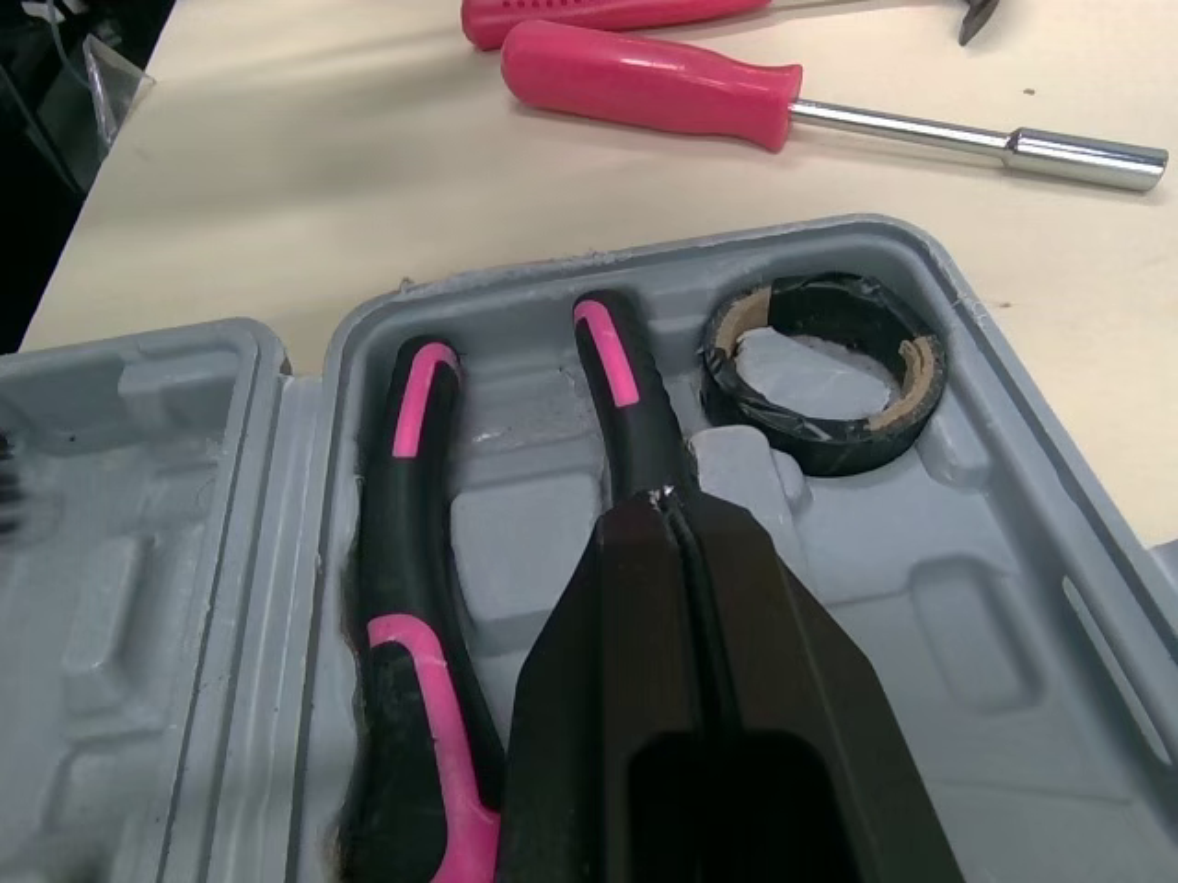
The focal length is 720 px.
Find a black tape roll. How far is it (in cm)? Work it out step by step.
Pixel: (853, 311)
Edge pixels: (718, 308), (924, 422)
Apparent size = √((924 - 718)² + (422 - 308)²) = 235 px
Actual size ≈ 4.5 cm
Distance from the camera = focal length · actual size / apparent size = 720 · 4.5 / 235 = 13.8 cm
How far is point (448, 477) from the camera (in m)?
0.14
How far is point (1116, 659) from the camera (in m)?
0.10
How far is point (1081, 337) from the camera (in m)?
0.17
